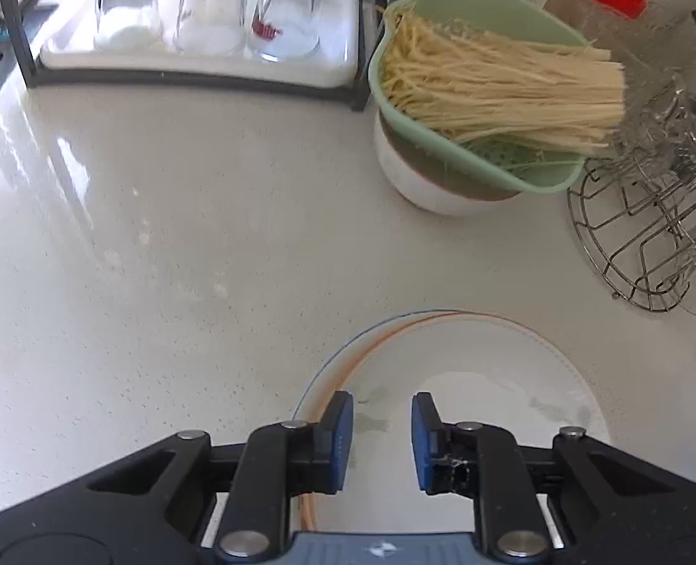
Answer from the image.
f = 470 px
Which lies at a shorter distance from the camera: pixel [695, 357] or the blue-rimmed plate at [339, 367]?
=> the blue-rimmed plate at [339, 367]
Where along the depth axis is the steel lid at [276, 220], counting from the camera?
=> no steel lid in this image
